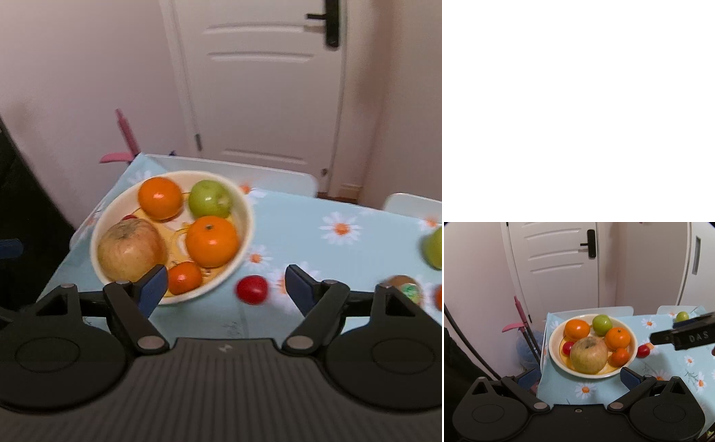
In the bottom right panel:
(1) The green apple seen at [602, 324] — depth?
(A) 0.174 m
(B) 0.099 m
(C) 0.307 m
Solution: C
(2) Give me the range from the camera to the loose red fruit seen at [642, 351].
(A) 0.177 m
(B) 0.267 m
Solution: B
(3) Identify whichever of the large apple seen at [588, 355] and the cream bowl seen at [632, 340] lies farther from the camera.
(A) the large apple
(B) the cream bowl
Solution: B
(4) Is pixel [577, 242] at less than 0.4 m from the camera?
(A) No
(B) Yes
Solution: A
(5) Need to know the nearer one: pixel [602, 414] or pixel [609, 352].
(A) pixel [602, 414]
(B) pixel [609, 352]
Solution: A
